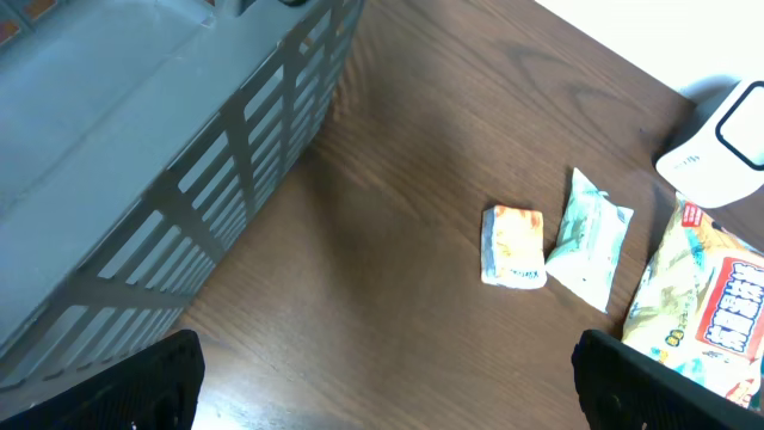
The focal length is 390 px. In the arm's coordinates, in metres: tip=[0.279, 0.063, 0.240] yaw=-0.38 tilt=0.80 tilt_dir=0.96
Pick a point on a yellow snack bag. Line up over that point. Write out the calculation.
Yellow snack bag: at (694, 326)
Going straight down, the gripper lands at: (312, 345)
Offset right in the image ≈ 0.335 m
Offset up in the image ≈ 0.020 m
Image right, in the arm's axes = (cos(yaw), sin(yaw)) = (cos(-0.38), sin(-0.38)) = (0.929, -0.371)
Image up, in the arm's axes = (-sin(yaw), cos(yaw)) = (0.371, 0.929)
Move = offset right × image right + offset up × image up = 0.335 × (0.929, -0.371) + 0.020 × (0.371, 0.929) = (0.319, -0.106) m
Goal = tip + move = (0.279, 0.063) + (0.319, -0.106) = (0.598, -0.043) m
Length of the move = √(0.319² + (-0.106)²) = 0.336 m
Lined up to begin with (within 0.02 m)? 0.336 ≥ 0.02, so no
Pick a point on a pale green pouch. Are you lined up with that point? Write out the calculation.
Pale green pouch: at (581, 262)
Going straight down, the gripper lands at: (312, 345)
Offset right in the image ≈ 0.242 m
Offset up in the image ≈ 0.077 m
Image right, in the arm's axes = (cos(yaw), sin(yaw)) = (cos(-0.38), sin(-0.38)) = (0.929, -0.371)
Image up, in the arm's axes = (-sin(yaw), cos(yaw)) = (0.371, 0.929)
Move = offset right × image right + offset up × image up = 0.242 × (0.929, -0.371) + 0.077 × (0.371, 0.929) = (0.253, -0.018) m
Goal = tip + move = (0.279, 0.063) + (0.253, -0.018) = (0.532, 0.045) m
Length of the move = √(0.253² + (-0.018)²) = 0.254 m
Lined up (within 0.02 m)? 0.254 ≥ 0.02, so no
